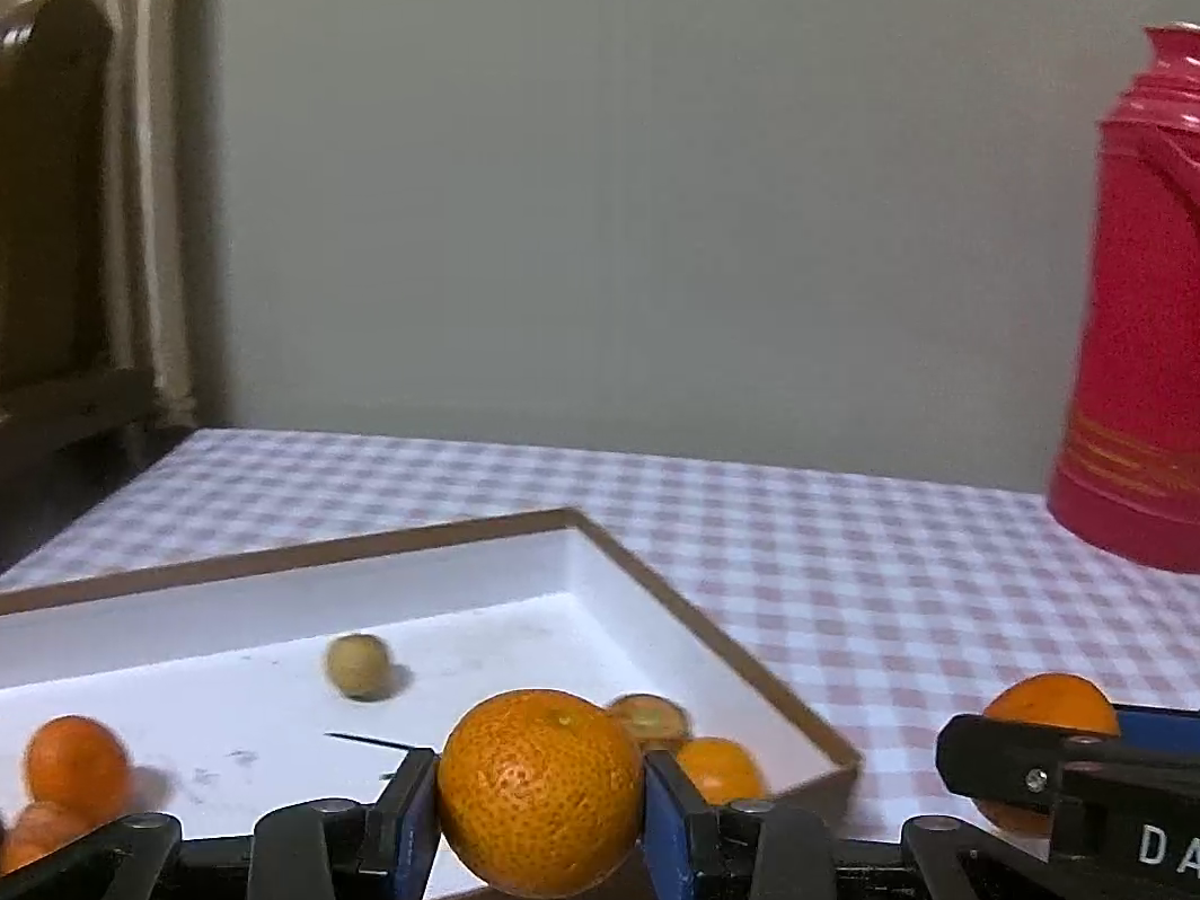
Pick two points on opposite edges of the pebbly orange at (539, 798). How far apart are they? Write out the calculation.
Real span ≈ 3.6 cm
Edge pixels: (539, 689), (539, 898)
Span in the image = 898 − 689 = 209 px
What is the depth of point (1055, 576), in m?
0.446
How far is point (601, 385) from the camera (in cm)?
64.6
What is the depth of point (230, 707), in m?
0.323
